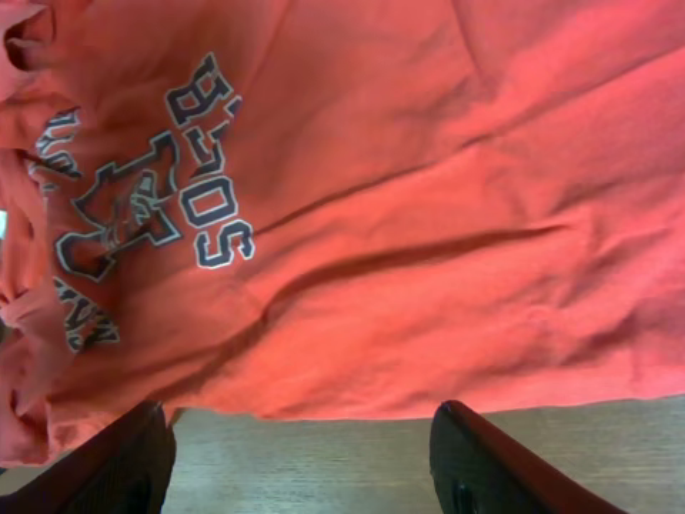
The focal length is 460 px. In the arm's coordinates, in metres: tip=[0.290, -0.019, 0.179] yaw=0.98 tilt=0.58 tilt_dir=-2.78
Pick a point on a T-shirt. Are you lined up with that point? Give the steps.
T-shirt: pixel (377, 207)
Where the gripper would land: (457, 289)
Gap right in the image ≈ -0.048 m
Gap up in the image ≈ 0.045 m
Image right, in the arm's axes = (cos(yaw), sin(yaw)) = (cos(0.98), sin(0.98)) = (0.557, 0.830)
Image up, in the arm's axes = (-sin(yaw), cos(yaw)) = (-0.830, 0.557)
Move = gap right * image right + gap up * image up = -0.048 * (0.557, 0.830) + 0.045 * (-0.830, 0.557) = (-0.064, -0.015) m
Target = tip + move = (0.290, -0.019) + (-0.064, -0.015) = (0.226, -0.034) m
Distance to move = sqrt((-0.064)^2 + (-0.015)^2) = 0.066 m
Lined up (within 0.02 m)? 0.066 >= 0.02, so no
